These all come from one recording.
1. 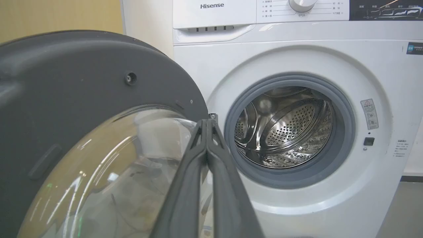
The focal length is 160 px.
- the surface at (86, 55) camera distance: 15.0cm
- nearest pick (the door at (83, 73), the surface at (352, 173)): The door at (83, 73)
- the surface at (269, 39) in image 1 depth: 36.4cm
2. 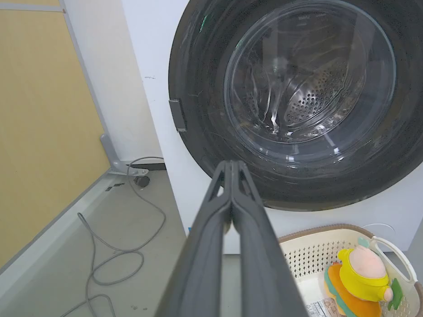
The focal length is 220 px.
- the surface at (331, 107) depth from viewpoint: 43.1cm
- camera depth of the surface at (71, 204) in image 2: 95.9cm
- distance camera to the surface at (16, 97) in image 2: 73.7cm
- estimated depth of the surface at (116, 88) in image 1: 18.2cm
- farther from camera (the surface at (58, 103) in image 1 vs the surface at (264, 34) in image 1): The surface at (264, 34) in image 1
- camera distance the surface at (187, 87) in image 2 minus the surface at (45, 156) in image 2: -44.8cm
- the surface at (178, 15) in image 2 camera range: 36.6cm
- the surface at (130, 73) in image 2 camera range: 99.3cm
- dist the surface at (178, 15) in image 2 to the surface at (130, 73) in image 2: 70.5cm
